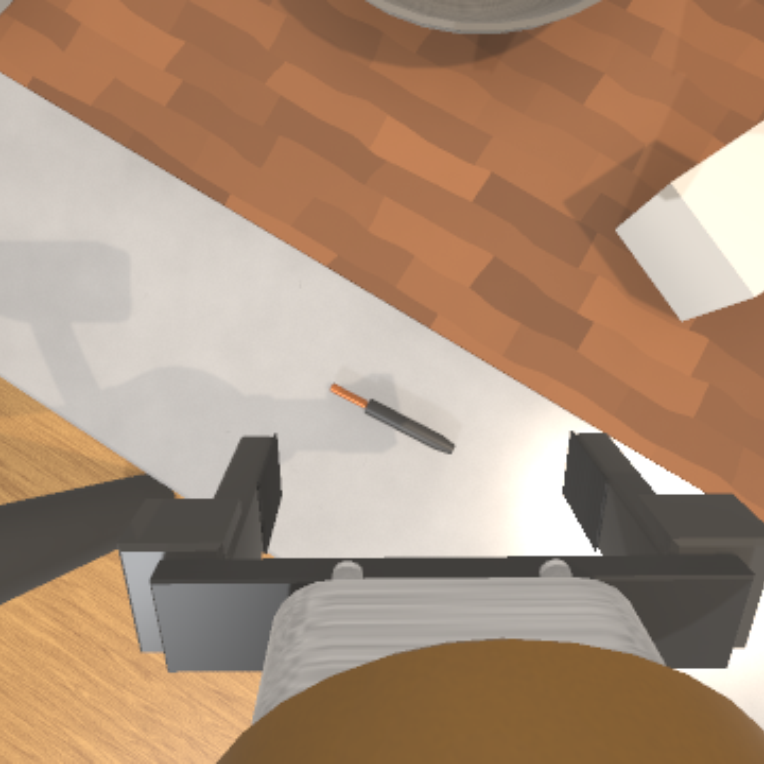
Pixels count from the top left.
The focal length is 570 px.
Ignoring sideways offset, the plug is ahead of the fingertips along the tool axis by 4 in.
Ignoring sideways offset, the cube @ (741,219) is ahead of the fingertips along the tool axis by 3 in.
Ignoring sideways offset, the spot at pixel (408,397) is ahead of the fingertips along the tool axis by 4 in.
